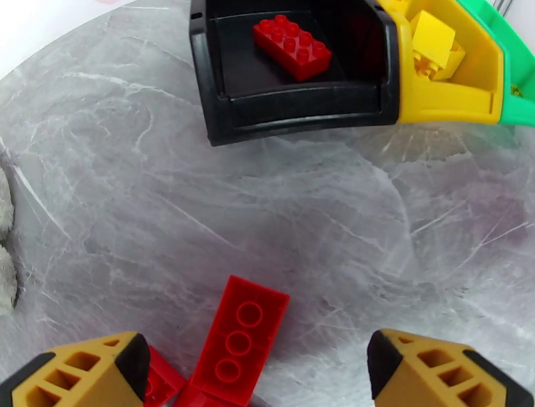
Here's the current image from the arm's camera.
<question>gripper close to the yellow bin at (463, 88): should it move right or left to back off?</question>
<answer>left</answer>
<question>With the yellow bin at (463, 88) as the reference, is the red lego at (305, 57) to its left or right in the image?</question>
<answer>left</answer>
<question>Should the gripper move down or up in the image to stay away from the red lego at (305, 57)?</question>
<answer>down</answer>
